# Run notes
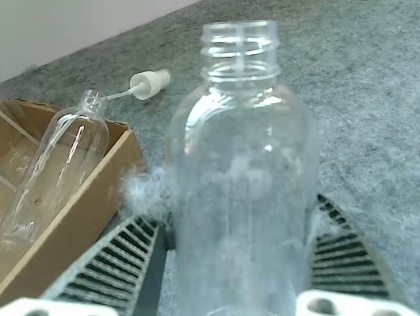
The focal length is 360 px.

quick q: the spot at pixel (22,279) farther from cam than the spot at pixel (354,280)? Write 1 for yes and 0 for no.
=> 1
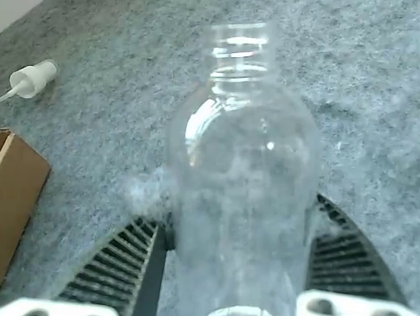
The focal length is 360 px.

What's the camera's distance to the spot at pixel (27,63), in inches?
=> About 13.4 in
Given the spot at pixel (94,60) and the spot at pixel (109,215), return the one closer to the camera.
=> The spot at pixel (109,215)
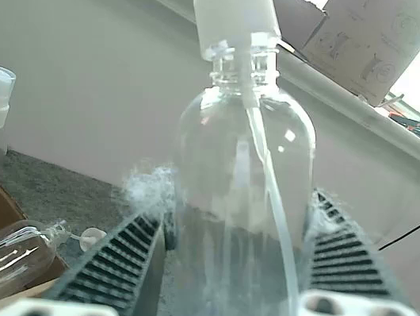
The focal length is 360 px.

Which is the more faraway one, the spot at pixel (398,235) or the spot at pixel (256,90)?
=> The spot at pixel (398,235)
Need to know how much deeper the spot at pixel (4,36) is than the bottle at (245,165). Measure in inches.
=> About 10.7 in
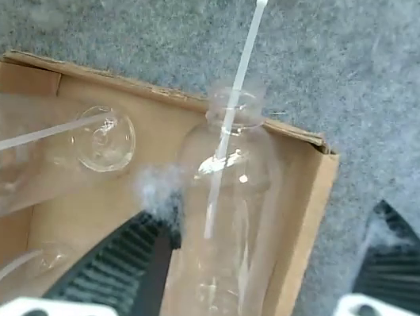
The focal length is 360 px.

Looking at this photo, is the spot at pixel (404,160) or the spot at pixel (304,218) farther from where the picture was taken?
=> The spot at pixel (404,160)
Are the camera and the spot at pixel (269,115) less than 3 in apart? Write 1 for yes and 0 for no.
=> 0
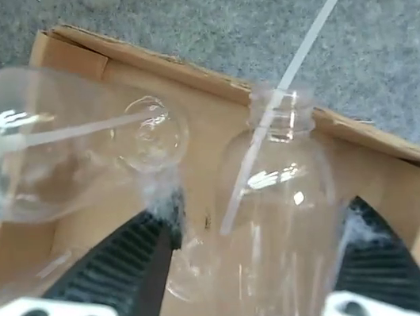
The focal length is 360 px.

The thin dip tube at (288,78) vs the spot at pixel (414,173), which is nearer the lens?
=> The spot at pixel (414,173)
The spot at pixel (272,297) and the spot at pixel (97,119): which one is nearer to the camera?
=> The spot at pixel (97,119)
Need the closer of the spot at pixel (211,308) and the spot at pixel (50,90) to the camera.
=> The spot at pixel (50,90)
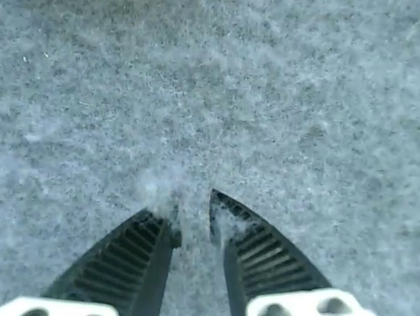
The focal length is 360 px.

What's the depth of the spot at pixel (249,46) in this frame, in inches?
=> About 5.4 in
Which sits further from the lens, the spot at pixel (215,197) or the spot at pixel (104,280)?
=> The spot at pixel (215,197)
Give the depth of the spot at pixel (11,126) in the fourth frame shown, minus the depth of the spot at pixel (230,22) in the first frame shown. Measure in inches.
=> -10.7 in
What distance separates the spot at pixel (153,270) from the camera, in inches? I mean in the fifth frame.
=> About 3.9 in
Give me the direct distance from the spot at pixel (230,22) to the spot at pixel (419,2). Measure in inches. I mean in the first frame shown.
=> About 7.2 in
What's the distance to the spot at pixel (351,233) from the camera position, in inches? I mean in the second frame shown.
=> About 3.9 in
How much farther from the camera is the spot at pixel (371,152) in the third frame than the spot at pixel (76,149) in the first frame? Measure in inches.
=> 13.4 in
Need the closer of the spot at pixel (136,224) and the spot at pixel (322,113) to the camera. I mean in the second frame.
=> The spot at pixel (136,224)
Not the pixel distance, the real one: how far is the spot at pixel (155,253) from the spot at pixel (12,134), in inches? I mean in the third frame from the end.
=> About 2.6 in
